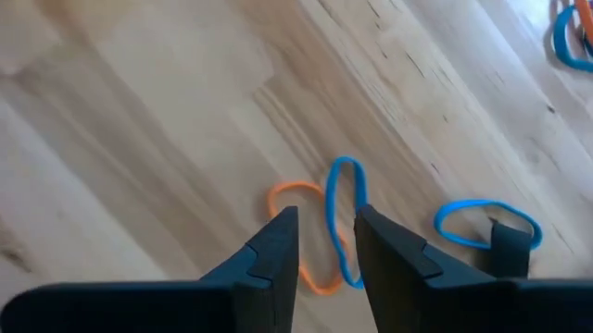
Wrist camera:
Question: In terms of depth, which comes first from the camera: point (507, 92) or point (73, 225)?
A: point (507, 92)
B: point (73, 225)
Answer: B

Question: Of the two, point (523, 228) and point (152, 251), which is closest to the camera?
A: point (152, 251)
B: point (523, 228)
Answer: A

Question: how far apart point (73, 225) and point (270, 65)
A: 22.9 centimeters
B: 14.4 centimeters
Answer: B

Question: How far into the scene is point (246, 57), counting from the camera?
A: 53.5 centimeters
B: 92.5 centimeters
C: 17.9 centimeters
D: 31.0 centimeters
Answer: C

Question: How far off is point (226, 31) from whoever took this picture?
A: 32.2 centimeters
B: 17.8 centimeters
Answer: B

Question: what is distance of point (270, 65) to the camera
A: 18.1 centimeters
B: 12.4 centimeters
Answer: A

